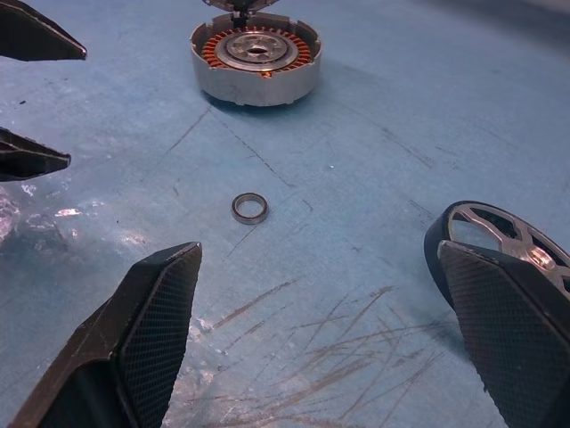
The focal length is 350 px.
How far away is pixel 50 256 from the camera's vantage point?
0.572 feet

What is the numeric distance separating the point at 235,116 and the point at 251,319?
0.152 meters

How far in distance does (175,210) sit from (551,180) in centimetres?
24.6

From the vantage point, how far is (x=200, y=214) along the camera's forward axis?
0.645ft

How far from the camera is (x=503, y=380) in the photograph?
0.075m

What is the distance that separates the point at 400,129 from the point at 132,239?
20.0cm

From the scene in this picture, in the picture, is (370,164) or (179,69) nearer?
(370,164)

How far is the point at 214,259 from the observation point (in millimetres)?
180

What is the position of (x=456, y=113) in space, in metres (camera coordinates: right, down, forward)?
(0.141, -0.082, 0.280)

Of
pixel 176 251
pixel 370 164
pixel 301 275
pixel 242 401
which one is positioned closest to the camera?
pixel 176 251

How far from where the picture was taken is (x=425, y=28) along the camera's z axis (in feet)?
1.226

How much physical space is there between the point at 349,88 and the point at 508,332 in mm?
255

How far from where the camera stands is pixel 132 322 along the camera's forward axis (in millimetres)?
64

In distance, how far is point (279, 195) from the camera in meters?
0.210

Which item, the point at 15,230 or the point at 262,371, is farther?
the point at 15,230

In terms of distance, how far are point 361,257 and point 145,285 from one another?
5.33 inches

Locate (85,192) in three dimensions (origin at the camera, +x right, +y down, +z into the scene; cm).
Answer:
(-11.2, -1.4, 20.1)

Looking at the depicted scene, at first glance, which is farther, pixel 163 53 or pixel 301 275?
pixel 163 53

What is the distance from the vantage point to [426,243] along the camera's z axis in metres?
0.173

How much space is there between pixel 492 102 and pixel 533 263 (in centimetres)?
19.2

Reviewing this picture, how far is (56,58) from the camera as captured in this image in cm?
18.0

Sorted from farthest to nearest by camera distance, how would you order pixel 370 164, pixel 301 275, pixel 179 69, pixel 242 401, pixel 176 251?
1. pixel 179 69
2. pixel 370 164
3. pixel 301 275
4. pixel 242 401
5. pixel 176 251

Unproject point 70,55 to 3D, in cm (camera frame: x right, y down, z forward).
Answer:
(-10.8, -8.3, 18.0)
